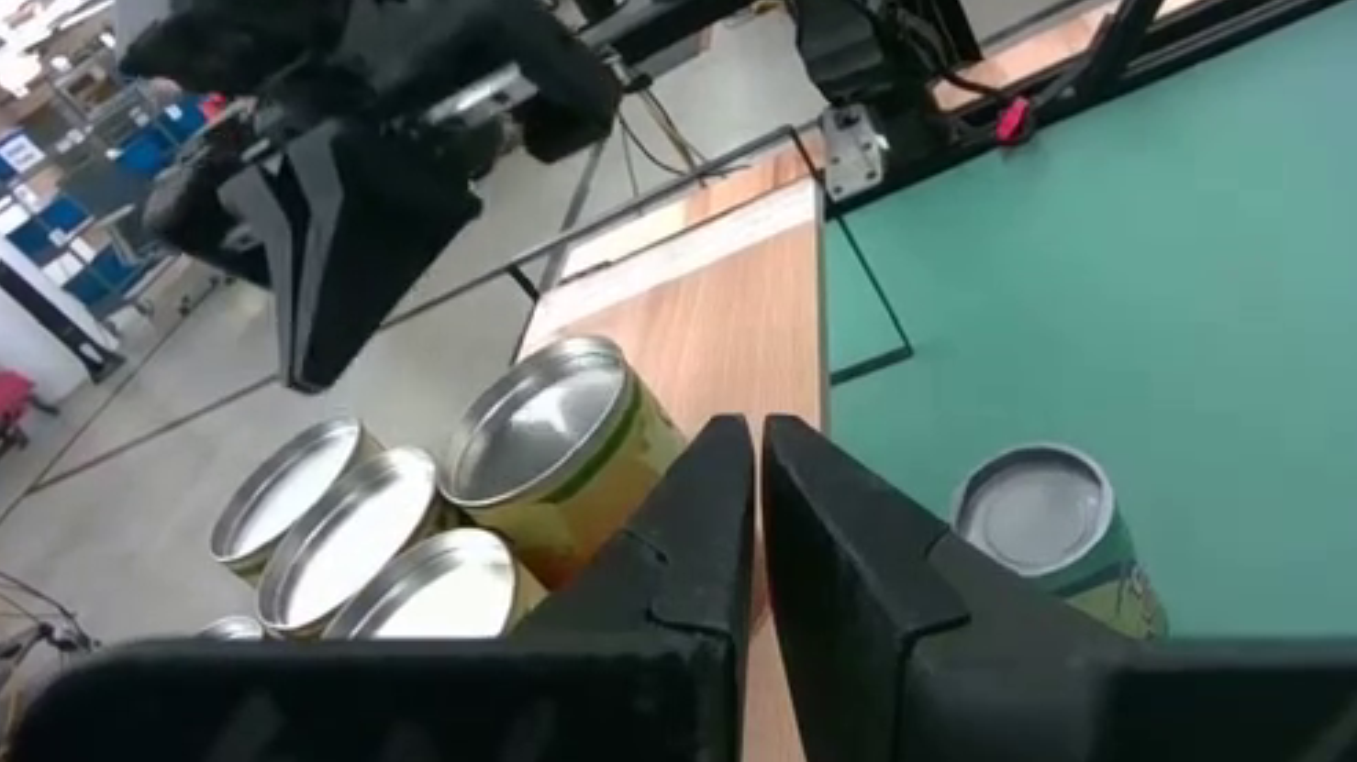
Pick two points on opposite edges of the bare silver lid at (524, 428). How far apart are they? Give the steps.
Real size ~ 6.6 cm
Endpoints: (441, 484), (622, 364)
Apparent size = sqrt((622 - 441)**2 + (484 - 364)**2) = 217 px
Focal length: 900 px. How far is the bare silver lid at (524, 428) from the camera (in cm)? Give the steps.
Distance from the camera = focal length * real size / apparent size = 900 * 6.6 / 217 = 27.4 cm
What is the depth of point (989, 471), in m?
0.37
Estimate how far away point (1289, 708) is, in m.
0.04
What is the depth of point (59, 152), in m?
5.13
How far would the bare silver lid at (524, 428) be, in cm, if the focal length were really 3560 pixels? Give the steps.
Distance from the camera = focal length * real size / apparent size = 3560 * 6.6 / 217 = 108.3 cm
